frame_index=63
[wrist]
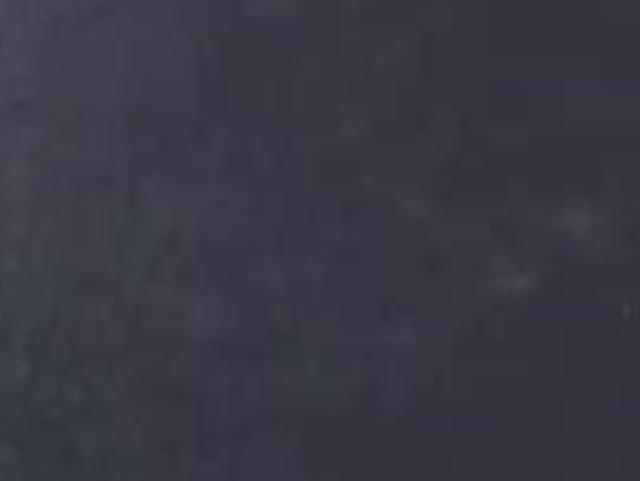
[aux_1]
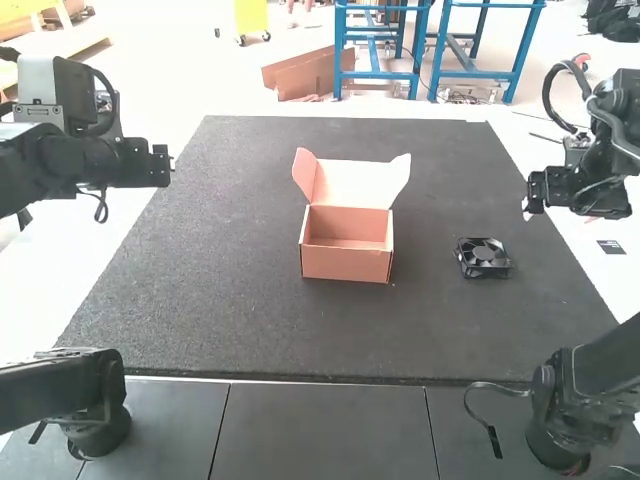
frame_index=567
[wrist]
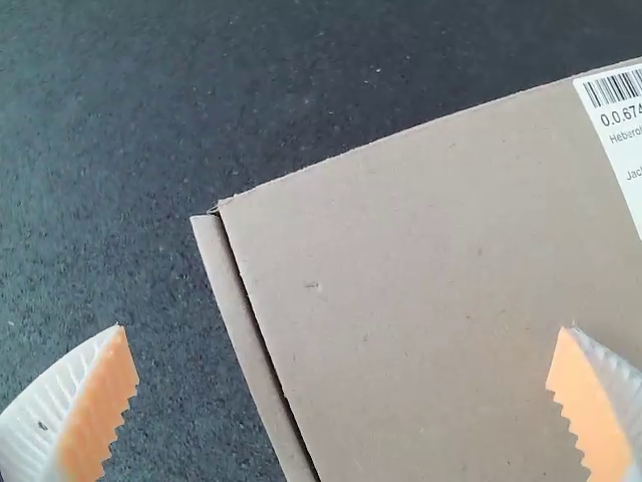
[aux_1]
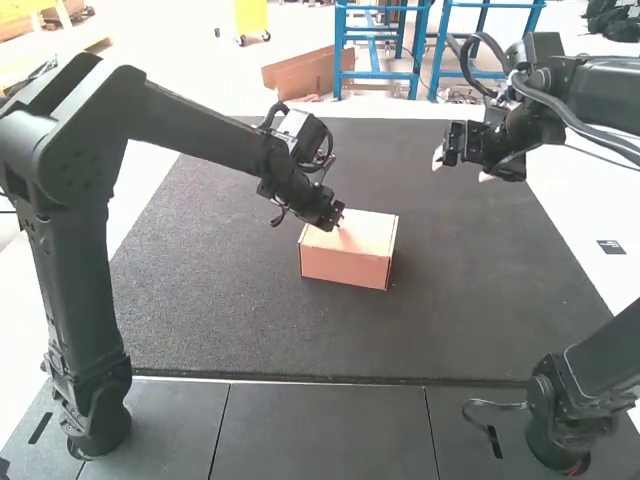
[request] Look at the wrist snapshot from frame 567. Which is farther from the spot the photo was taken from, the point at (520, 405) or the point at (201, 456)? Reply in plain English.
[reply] Looking at the point at (520, 405) and the point at (201, 456), the one further back is the point at (201, 456).
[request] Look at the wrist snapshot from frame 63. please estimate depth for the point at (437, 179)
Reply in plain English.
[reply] From where the picture was taken, the point at (437, 179) is about 43.3 cm away.
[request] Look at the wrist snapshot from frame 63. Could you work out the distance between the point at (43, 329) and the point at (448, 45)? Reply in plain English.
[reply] The Euclidean distance from the point at (43, 329) to the point at (448, 45) measures 17.9 cm.
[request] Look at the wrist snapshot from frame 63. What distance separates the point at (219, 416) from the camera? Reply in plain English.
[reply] Measured from the camera, the point at (219, 416) is 38.5 cm away.
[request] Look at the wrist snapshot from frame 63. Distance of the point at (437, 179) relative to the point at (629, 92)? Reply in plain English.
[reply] The distance from the point at (629, 92) to the point at (437, 179) is 8.3 cm.
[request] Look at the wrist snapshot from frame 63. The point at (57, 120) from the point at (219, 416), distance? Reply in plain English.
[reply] The Euclidean distance from the point at (57, 120) to the point at (219, 416) measures 12.7 cm.
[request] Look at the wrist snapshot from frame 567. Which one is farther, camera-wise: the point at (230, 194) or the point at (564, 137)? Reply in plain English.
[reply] Ranking the point at (230, 194) and the point at (564, 137) by depth, the farther comes out as the point at (230, 194).
